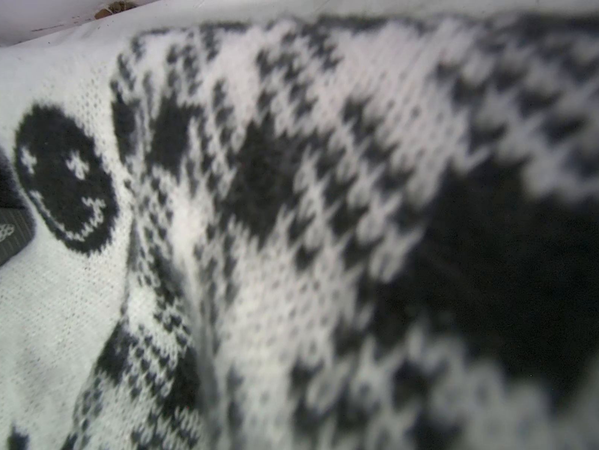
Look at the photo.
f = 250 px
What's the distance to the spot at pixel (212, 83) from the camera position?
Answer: Approximately 0.062 m
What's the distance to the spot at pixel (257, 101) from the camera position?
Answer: Approximately 0.060 m
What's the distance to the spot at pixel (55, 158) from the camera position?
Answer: Approximately 0.100 m
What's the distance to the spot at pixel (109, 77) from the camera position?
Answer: Approximately 0.083 m
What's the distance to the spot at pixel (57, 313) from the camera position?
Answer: Approximately 0.116 m
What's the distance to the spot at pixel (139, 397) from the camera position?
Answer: Approximately 0.091 m
